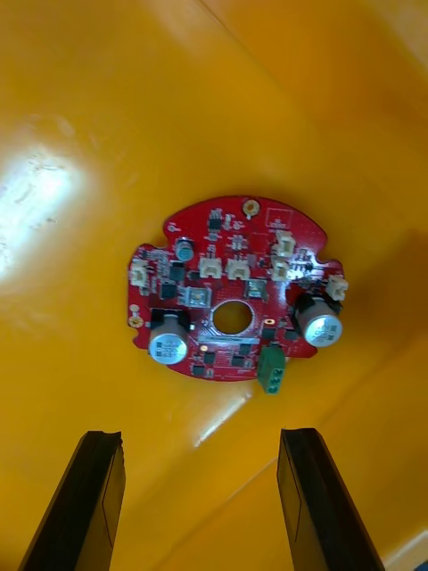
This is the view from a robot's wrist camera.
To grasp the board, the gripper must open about 8.8 cm.
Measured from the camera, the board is 14.8 cm away.
